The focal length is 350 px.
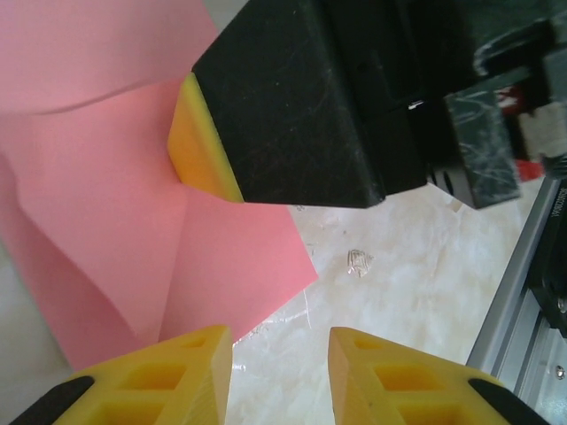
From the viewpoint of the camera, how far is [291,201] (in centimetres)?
8.4

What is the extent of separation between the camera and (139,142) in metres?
0.121

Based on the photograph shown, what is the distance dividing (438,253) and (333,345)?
147mm

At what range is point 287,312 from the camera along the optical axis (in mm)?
145

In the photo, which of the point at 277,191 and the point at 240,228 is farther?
the point at 240,228

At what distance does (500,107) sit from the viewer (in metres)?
0.058

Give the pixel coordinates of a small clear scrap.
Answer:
[357,260]

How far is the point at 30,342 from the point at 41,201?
0.041 m

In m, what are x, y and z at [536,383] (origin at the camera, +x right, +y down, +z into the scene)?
(0.189, 0.123, 0.252)

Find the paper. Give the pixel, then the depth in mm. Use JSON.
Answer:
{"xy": [107, 204], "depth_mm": 113}

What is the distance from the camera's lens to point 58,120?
0.355ft

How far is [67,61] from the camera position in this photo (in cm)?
11.2

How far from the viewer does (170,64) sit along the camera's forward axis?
5.16 inches

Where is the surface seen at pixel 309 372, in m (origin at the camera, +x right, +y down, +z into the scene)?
(0.013, 0.066, 0.147)

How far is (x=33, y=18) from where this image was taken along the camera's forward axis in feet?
0.355

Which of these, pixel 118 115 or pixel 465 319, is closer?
pixel 118 115

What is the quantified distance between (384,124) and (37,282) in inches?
4.09

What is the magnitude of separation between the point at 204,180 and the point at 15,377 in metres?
0.075

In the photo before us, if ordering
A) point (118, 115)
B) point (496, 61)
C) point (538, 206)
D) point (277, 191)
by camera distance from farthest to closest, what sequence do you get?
point (538, 206)
point (118, 115)
point (277, 191)
point (496, 61)
